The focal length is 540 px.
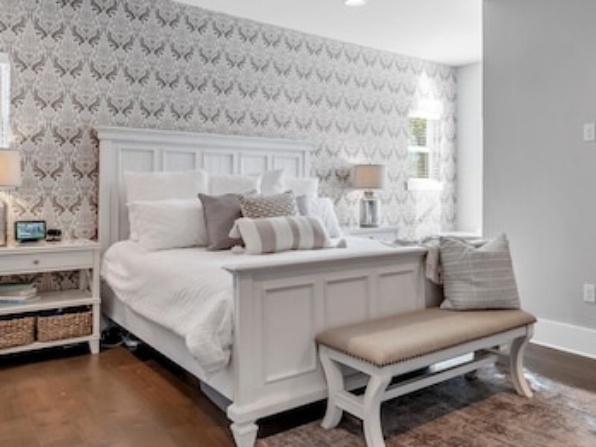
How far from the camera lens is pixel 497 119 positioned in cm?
398

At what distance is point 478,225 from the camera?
635 cm

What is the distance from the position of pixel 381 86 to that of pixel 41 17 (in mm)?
3271

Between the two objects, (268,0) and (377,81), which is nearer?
(268,0)

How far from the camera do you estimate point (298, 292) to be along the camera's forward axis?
96.9 inches

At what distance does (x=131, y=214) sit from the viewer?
379 cm

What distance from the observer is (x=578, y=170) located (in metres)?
3.49

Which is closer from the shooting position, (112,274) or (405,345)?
(405,345)

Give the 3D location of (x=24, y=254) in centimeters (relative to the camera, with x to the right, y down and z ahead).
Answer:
(-167, 18, 343)

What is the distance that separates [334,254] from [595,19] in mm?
2409

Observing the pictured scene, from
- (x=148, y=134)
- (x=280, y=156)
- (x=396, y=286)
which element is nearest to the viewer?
(x=396, y=286)

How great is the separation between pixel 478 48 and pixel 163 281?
4.28 m

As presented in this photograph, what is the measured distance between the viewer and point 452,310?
8.99 feet

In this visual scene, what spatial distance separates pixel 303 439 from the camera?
2392mm

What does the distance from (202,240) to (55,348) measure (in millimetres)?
1239

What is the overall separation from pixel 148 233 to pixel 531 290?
271cm

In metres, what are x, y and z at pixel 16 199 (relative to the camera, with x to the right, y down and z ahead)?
(-1.89, -0.17, 3.75)

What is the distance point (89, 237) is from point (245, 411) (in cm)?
224

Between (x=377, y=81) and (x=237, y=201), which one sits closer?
(x=237, y=201)

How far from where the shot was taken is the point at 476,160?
6.23 m

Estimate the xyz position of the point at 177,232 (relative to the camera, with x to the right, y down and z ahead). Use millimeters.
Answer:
(-781, 49, 3582)

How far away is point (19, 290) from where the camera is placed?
11.6 ft

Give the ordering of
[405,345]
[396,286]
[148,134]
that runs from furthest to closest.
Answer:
1. [148,134]
2. [396,286]
3. [405,345]
